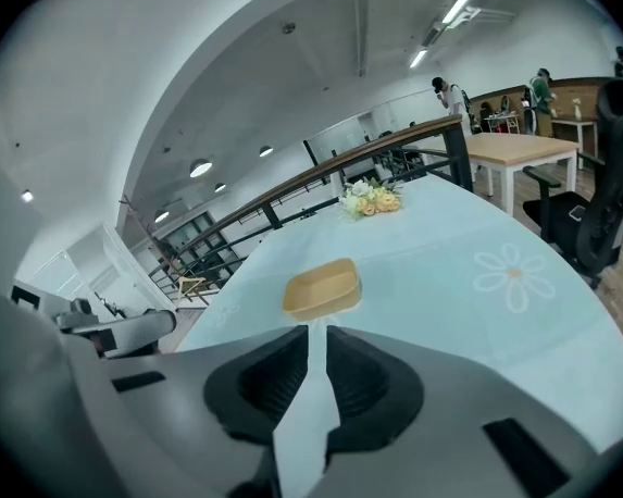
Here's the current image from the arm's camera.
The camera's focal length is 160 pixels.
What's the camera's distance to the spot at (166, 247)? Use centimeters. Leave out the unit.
126.2
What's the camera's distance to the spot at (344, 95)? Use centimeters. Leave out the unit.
402.1
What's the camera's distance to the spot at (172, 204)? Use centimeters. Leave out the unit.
455.1
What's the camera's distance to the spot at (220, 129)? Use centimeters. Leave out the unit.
370.7
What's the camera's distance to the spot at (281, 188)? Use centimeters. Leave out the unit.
99.1
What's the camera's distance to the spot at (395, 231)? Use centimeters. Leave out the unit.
43.4
